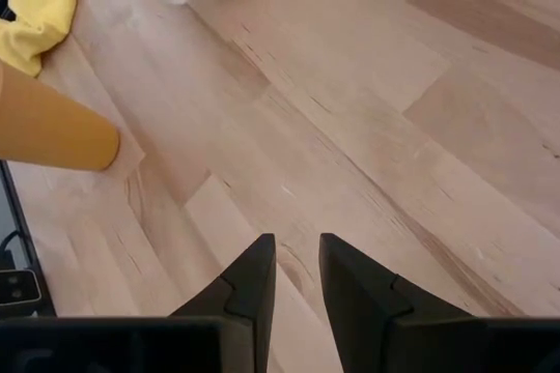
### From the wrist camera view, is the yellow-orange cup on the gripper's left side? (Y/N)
Y

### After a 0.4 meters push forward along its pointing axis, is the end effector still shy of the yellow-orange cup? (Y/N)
N

